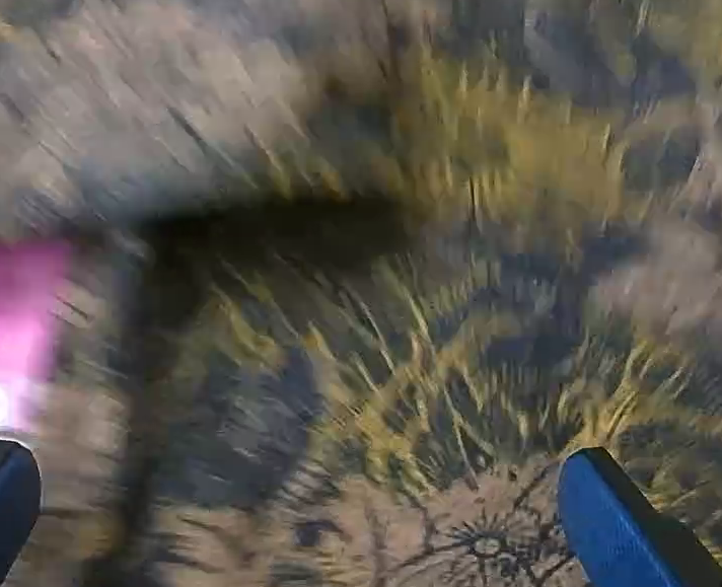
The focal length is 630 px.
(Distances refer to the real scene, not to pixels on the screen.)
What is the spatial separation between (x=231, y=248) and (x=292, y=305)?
0.069 feet

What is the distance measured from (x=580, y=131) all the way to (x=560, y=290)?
2.42 inches

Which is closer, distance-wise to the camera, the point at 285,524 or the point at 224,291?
the point at 285,524

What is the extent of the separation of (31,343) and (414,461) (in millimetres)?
89

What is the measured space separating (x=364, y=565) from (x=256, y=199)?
86 mm

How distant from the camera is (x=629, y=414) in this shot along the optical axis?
134 mm

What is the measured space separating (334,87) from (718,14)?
189 millimetres

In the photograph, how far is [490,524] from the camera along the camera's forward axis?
0.118 metres

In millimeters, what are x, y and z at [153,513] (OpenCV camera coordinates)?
(-39, 43, 111)

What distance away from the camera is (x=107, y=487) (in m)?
0.111

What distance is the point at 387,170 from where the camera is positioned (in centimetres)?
16.1

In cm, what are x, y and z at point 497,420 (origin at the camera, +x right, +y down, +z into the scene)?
(3.0, 2.7, 13.1)

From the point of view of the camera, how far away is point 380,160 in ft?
0.523

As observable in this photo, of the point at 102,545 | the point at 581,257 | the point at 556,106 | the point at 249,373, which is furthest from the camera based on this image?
the point at 556,106

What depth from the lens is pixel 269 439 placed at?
12.3cm

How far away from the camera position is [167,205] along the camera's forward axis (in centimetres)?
14.1

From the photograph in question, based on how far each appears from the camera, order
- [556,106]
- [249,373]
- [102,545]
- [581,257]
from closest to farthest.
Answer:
[102,545], [249,373], [581,257], [556,106]

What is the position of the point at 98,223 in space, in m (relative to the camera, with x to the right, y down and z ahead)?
(-0.061, -0.016, 0.136)

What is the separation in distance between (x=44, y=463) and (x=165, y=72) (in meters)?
0.105

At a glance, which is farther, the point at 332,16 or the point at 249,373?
the point at 332,16

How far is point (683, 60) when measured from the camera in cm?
20.5

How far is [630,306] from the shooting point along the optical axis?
15.0 centimetres
